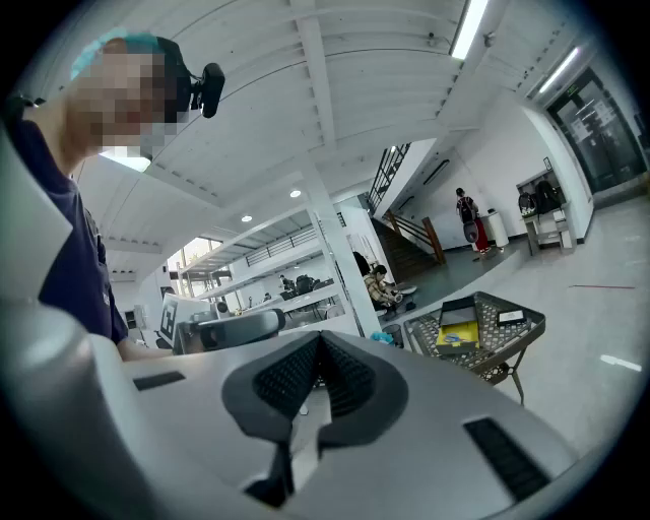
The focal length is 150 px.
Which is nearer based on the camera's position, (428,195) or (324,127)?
(324,127)

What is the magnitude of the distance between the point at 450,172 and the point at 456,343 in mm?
4523

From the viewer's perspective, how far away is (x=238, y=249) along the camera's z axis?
5.861 ft

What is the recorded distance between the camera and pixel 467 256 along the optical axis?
8.955 feet

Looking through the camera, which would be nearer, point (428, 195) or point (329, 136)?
point (329, 136)

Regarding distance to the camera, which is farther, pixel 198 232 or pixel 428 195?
pixel 428 195

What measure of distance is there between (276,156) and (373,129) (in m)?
1.46

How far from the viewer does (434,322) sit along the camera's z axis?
0.82m

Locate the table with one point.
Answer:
(508, 340)

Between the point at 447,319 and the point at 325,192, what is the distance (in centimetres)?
182.0

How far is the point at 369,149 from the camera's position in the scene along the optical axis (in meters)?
2.00

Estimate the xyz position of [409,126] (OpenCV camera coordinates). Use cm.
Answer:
(134.1, -202.9, 178.9)

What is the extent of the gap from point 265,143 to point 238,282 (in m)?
1.67

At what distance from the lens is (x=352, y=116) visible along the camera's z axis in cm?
153.1

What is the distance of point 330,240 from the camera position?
1822 millimetres

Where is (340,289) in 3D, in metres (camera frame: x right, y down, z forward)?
(0.147, 0.298, 1.325)

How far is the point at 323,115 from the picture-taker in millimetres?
1336

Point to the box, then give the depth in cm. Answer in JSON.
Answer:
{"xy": [459, 328], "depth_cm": 59.2}

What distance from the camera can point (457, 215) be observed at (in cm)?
338.9
